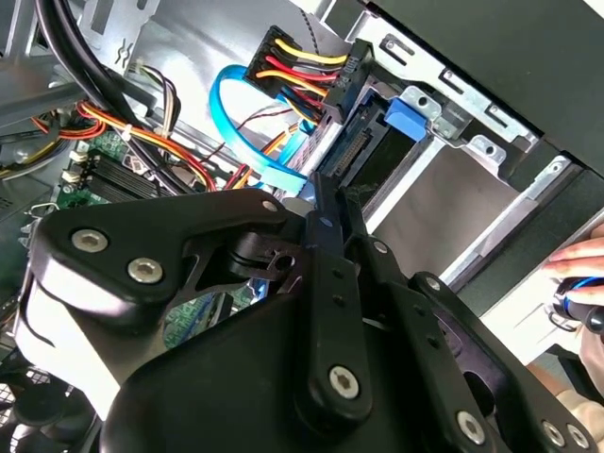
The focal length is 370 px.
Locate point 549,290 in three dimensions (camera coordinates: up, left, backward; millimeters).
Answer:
(-66, -250, -372)

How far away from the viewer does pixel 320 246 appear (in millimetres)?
102

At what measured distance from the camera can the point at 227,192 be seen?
0.11m

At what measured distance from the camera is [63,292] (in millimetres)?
68

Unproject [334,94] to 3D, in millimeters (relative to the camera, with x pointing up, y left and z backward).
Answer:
(42, -11, -121)

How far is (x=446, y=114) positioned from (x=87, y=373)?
144 mm

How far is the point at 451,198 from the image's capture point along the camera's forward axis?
231 mm

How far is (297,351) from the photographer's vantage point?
0.07 meters

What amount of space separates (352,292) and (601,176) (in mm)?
120

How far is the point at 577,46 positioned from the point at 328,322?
0.12 metres

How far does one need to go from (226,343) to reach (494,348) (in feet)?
0.23

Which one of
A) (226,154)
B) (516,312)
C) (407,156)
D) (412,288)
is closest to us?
(412,288)

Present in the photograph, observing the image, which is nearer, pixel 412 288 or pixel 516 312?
pixel 412 288

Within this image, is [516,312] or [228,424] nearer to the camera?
[228,424]

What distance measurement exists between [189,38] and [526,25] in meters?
0.24

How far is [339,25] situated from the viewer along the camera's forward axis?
124 mm

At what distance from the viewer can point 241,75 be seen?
6.76 inches

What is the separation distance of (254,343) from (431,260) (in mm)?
170

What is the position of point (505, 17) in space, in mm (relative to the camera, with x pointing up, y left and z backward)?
(66, -65, -117)

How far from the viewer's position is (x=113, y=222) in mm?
78

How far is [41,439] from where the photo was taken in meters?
0.29

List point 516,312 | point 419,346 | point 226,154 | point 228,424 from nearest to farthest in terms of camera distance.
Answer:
point 228,424 → point 419,346 → point 226,154 → point 516,312

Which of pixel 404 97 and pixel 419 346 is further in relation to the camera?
pixel 404 97
